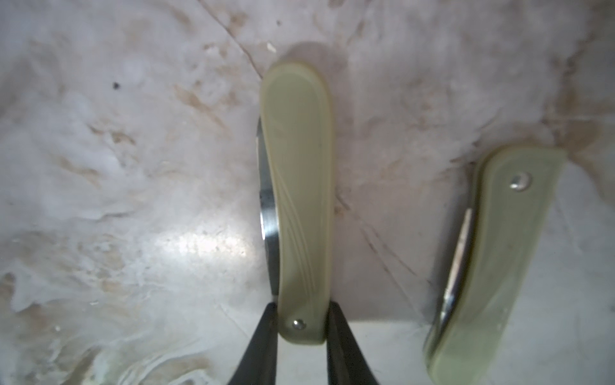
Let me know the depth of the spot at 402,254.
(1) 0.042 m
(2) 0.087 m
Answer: (2) 0.087 m
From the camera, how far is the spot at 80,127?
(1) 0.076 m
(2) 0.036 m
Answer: (1) 0.076 m
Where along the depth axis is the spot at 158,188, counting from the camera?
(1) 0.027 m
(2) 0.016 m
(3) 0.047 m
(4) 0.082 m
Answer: (4) 0.082 m
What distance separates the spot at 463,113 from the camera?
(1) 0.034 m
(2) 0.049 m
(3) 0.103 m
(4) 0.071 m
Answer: (4) 0.071 m
